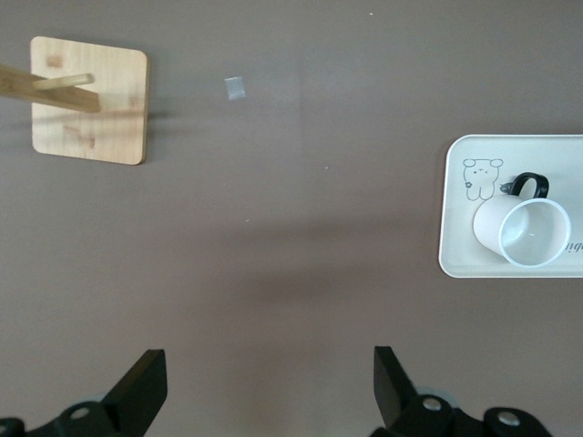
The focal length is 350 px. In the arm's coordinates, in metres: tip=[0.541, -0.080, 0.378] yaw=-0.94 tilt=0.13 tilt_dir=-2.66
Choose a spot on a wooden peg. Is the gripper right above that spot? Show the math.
Wooden peg: at (16, 84)
Going straight down, the gripper lands at: (291, 210)
Gap right in the picture ≈ -0.267 m
Gap up in the picture ≈ 0.163 m
Picture right, in the arm's axes = (cos(yaw), sin(yaw)) = (cos(-0.94), sin(-0.94)) = (0.590, -0.808)
Picture up, in the arm's axes = (-sin(yaw), cos(yaw)) = (0.808, 0.590)
Move = gap right × picture right + gap up × picture up = -0.267 × (0.590, -0.808) + 0.163 × (0.808, 0.590) = (-0.026, 0.312) m
Target = tip + move = (0.541, -0.080) + (-0.026, 0.312) = (0.515, 0.232) m
Length of the move = √((-0.026)² + 0.312²) = 0.313 m
Lined up (within 0.02 m)? 0.313 ≥ 0.02, so no
